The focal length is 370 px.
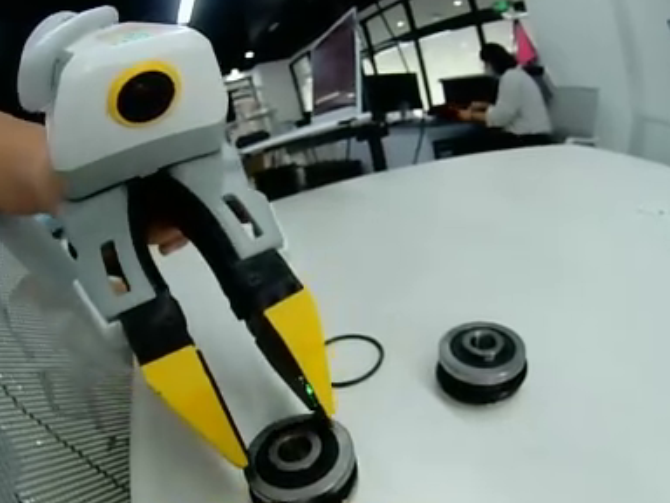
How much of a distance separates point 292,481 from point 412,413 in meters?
0.07

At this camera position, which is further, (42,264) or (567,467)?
(42,264)

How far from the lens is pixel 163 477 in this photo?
0.13 metres

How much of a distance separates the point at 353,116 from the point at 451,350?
0.65 meters

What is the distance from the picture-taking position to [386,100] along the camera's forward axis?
246.5cm

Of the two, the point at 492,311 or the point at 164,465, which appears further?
the point at 492,311

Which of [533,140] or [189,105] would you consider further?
[533,140]

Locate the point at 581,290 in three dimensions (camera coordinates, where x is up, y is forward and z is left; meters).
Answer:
(-0.018, 0.213, -0.169)

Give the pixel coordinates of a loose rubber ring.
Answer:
(351,358)

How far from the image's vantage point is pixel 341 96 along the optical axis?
2.542 ft

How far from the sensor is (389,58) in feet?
12.68

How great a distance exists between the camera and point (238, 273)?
0.13 meters

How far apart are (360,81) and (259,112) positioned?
12.683 feet

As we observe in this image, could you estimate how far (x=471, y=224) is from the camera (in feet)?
1.18

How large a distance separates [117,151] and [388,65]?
14.518 ft

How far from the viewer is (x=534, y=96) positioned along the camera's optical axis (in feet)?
6.00

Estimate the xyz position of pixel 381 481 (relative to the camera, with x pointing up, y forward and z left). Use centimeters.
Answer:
(-8.3, 11.7, -1.9)

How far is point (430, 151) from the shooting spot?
208.9cm
